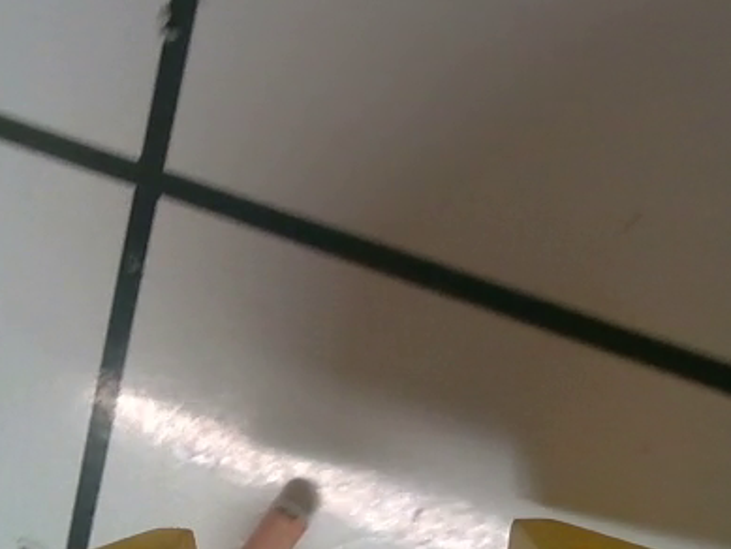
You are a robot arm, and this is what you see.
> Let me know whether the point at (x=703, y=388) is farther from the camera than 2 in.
yes
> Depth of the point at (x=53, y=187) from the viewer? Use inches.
4.2 in
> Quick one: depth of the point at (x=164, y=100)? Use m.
0.100 m
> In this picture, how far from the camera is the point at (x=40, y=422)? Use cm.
11.8 cm
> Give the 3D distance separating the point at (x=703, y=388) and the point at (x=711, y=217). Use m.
0.022 m
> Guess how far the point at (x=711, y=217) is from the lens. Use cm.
9.0 cm
